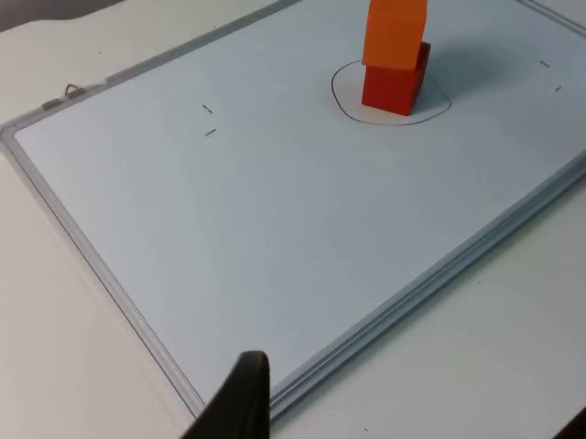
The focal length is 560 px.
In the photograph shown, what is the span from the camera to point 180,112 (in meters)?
0.568

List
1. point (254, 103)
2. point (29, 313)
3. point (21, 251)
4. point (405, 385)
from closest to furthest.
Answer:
1. point (405, 385)
2. point (29, 313)
3. point (21, 251)
4. point (254, 103)

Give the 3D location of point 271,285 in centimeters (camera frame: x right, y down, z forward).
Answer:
(-1.9, 4.5, 44.4)

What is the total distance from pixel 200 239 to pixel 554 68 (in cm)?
42.0

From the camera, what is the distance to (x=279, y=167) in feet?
1.706

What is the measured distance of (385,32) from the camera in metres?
0.490

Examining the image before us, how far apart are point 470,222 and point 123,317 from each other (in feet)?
0.965

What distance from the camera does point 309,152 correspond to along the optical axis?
53.2cm

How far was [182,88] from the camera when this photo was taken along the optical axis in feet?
1.939

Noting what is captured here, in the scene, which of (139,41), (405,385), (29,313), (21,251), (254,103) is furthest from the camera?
(139,41)

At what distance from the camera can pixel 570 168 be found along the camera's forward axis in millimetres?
518

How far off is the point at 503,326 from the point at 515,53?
0.338 meters

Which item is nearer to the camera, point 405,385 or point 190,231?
point 405,385

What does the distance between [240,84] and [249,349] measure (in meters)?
0.303

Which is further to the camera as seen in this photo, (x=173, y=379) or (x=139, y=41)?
(x=139, y=41)

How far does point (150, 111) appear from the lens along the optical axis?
0.570m

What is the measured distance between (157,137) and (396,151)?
231 mm

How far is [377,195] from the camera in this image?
499 millimetres

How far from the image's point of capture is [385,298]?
437 mm

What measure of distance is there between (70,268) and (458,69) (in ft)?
1.426

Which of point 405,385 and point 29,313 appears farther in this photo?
point 29,313

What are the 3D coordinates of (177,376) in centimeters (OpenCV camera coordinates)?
(-8.5, 10.4, 40.1)

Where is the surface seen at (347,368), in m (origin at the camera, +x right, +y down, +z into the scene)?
(0.037, 0.100, 0.407)
